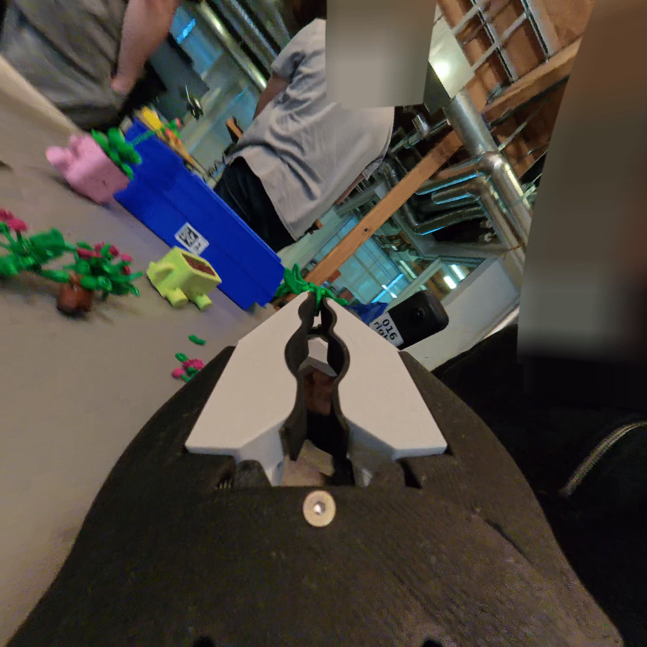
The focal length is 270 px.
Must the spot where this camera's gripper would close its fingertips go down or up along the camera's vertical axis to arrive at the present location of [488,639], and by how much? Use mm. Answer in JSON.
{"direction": "down", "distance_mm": 58}

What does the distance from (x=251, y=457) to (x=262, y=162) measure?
122.6 cm

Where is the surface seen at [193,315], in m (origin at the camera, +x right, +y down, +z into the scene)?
(-0.145, -0.009, 0.302)

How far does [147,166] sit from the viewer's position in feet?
1.230

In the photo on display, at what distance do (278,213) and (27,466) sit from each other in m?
1.173

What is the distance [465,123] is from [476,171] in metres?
0.417

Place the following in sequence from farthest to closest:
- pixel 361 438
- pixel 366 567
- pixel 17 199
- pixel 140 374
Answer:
pixel 17 199, pixel 140 374, pixel 361 438, pixel 366 567

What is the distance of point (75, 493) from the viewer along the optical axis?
0.104 meters

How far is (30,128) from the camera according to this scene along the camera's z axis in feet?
1.121

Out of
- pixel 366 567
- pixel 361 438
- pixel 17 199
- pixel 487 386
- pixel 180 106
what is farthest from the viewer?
pixel 180 106

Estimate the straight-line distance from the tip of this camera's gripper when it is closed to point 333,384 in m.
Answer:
0.135

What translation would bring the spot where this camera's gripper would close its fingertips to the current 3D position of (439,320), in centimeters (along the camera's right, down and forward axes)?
(11.3, 1.2, 11.0)

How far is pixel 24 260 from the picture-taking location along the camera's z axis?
0.142 meters

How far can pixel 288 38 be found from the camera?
372.7cm

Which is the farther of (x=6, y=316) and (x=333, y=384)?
(x=333, y=384)

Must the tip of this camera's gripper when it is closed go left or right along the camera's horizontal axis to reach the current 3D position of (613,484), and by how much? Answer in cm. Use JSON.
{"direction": "right", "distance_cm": 19.7}

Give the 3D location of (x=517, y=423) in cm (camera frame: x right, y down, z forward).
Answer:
(18.2, 9.3, 25.5)

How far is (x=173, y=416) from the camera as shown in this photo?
71mm

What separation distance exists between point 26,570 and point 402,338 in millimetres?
277

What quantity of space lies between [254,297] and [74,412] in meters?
0.345

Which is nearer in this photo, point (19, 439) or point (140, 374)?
point (19, 439)

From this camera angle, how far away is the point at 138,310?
226mm

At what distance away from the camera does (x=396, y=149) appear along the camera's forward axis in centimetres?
339.8

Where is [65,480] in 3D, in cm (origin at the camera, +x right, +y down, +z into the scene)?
(-10.0, 6.1, 10.5)

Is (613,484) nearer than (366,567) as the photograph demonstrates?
No

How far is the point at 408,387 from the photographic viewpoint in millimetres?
81
